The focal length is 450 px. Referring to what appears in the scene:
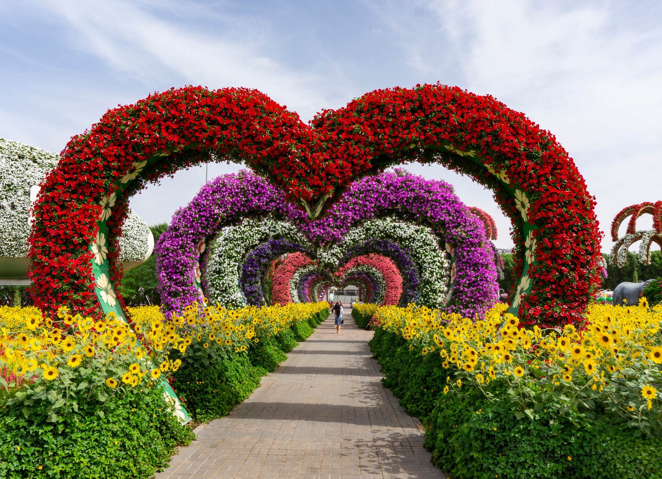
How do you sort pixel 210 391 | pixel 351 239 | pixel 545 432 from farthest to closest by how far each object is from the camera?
pixel 351 239
pixel 210 391
pixel 545 432

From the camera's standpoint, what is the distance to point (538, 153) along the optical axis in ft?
17.0

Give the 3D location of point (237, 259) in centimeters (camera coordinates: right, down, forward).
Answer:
(-267, 56, 1284)

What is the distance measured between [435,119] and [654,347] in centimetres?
318

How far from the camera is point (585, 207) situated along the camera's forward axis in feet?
16.6

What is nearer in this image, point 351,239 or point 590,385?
point 590,385

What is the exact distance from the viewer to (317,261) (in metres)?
14.2

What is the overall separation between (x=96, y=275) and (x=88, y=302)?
1.21ft

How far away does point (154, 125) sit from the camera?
5367mm

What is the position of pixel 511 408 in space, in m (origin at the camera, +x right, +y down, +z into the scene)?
(1.33, 1.24, 3.33)

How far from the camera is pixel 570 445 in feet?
9.78

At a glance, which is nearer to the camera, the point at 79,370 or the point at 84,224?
the point at 79,370

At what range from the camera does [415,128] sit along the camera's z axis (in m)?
5.36

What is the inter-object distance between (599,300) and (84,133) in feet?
52.3

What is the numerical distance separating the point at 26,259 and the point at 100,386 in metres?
14.8

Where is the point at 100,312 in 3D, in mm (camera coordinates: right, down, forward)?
(-2685, 857, 5273)

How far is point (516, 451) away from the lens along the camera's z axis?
10.3 ft

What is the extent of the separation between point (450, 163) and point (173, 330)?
13.0ft

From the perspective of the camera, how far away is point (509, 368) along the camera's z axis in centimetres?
362

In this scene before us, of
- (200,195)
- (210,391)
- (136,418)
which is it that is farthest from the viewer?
(200,195)

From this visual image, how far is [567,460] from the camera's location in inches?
117

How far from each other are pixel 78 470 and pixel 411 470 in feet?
8.89
